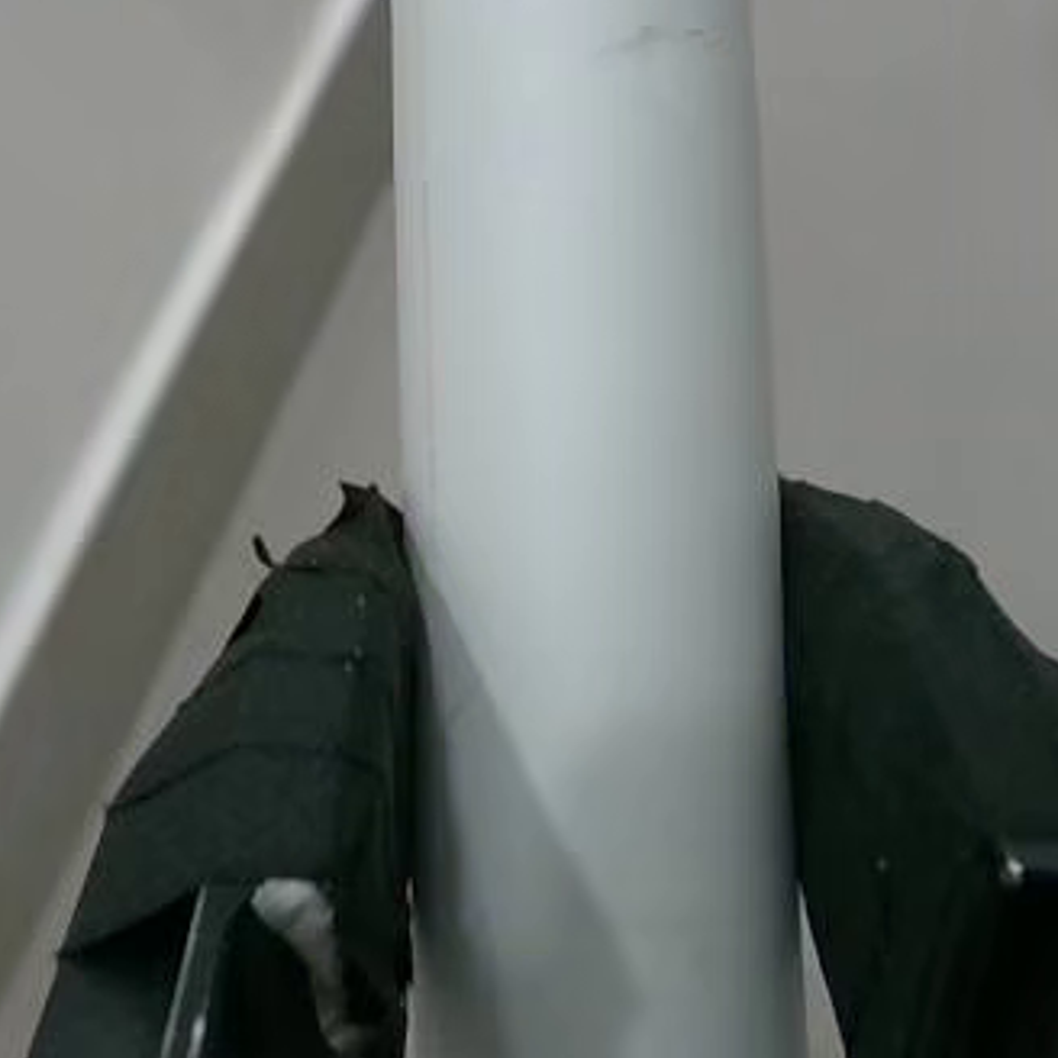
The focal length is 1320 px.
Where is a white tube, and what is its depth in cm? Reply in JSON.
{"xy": [608, 969], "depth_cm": 7.8}
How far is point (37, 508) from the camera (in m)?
0.572
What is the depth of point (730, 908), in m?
0.080
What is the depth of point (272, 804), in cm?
6.6
